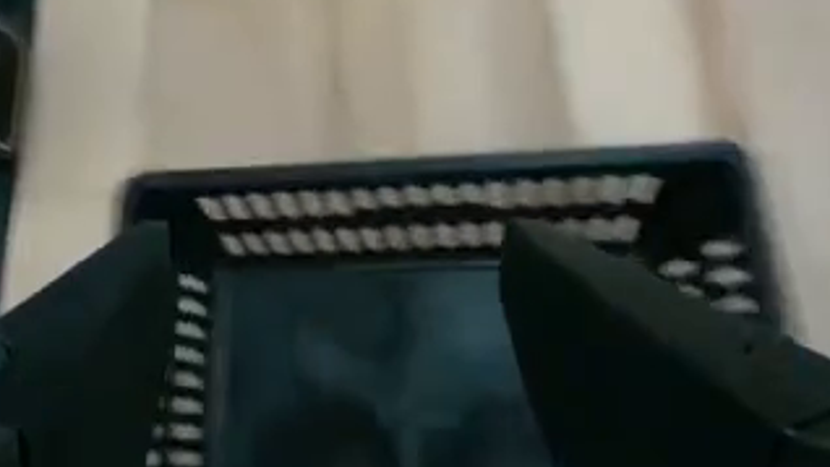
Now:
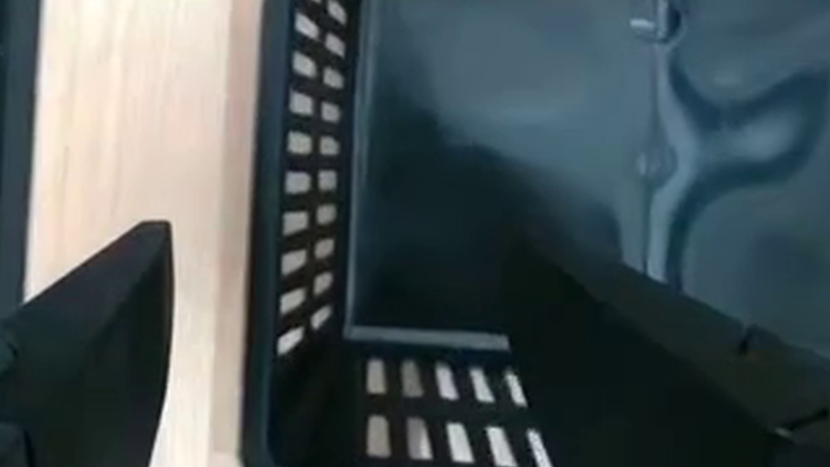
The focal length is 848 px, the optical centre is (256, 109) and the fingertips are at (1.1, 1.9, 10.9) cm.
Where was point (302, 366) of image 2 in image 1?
out of view
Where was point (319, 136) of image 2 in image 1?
[171, 397]
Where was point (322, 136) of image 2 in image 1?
[175, 397]
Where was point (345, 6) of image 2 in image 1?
[202, 301]
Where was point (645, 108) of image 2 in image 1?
[418, 362]
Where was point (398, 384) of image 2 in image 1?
out of view
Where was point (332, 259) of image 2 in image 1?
out of view
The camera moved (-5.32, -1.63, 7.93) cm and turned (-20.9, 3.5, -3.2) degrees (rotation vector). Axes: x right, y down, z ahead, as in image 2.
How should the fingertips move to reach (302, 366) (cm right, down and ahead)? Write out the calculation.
In image 1: out of view, so can't triangulate
Depth ≈ 16.5 cm
Right of the camera = (x - centre x) × depth / focal length = (302 - 256) × 16.5 / 848 = 0.9 cm
Down from the camera = (y - centre y) × depth / focal length = (366 - 109) × 16.5 / 848 = 5.0 cm
From the fingertips = (right, down, depth) - fingertips = (0.9, 5.0, 16.5) - (1.1, 1.9, 10.9) = (-0.2, 3.1, 5.6) cm
Between the fingers? no
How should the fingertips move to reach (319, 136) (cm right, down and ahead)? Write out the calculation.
In image 1: (171, 397)
Lens distortion: small
With the camera's turn undone = (171, 397) rotated by (20.9, -3.5, 3.2) degrees = (117, 72)
Disparity in x = 117 - 319 = -202 px
Pixels from centre = 117 - 256 = -139 px
Depth = (focal length × move right - pixels from centre × move ahead) / disparity = (848 × (-5.32) - (-139) × 7.93) / (-202) = (-4511.36 - (-1102.27)) / (-202) = -3409.09 / (-202) = 16.9 cm
Right of the camera = (x - centre x) × depth / focal length = (319 - 256) × 16.9 / 848 = 1.3 cm
Down from the camera = (y - centre y) × depth / focal length = (136 - 109) × 16.9 / 848 = 0.5 cm
From the fingertips = (right, down, depth) - fingertips = (1.3, 0.5, 16.9) - (1.1, 1.9, 10.9) = (0.2, -1.4, 6.0) cm
Between the fingers? no
